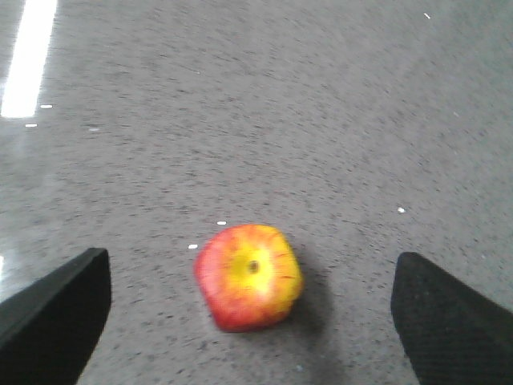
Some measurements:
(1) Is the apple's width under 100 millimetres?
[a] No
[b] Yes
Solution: b
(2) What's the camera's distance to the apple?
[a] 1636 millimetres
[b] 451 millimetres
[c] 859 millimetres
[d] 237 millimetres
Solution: d
